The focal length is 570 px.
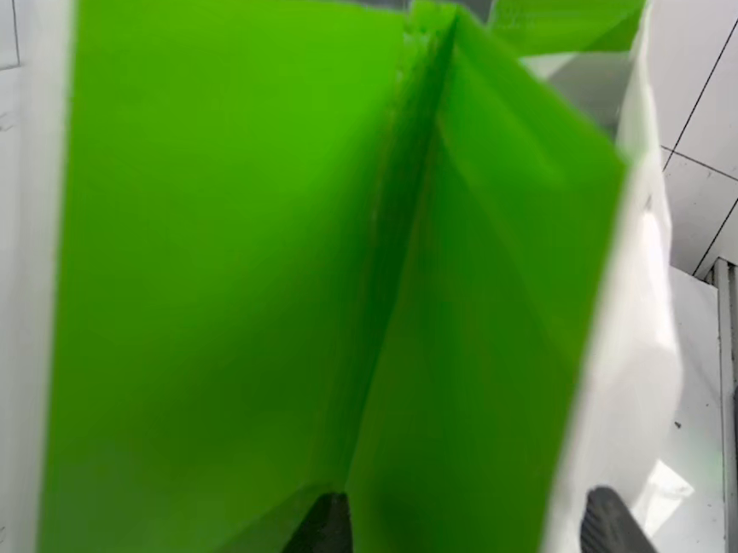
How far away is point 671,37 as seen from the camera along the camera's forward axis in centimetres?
51.9

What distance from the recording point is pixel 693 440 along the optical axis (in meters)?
0.399

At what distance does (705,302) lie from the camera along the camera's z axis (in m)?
0.529

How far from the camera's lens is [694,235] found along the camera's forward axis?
0.599 metres

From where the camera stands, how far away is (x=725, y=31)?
1.621 feet
